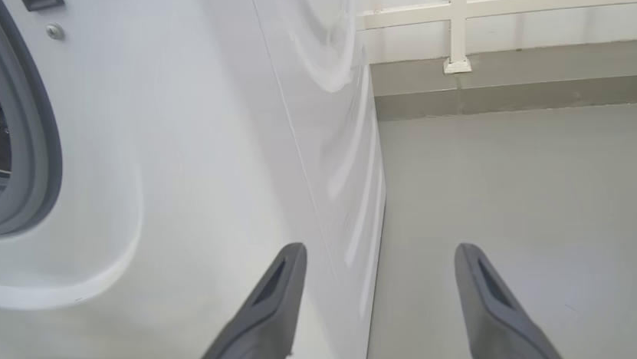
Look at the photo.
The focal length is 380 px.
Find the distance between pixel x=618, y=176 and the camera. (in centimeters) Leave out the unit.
62.0
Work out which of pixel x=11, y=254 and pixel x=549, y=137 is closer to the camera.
pixel x=11, y=254
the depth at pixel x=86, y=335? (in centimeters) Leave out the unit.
39.7
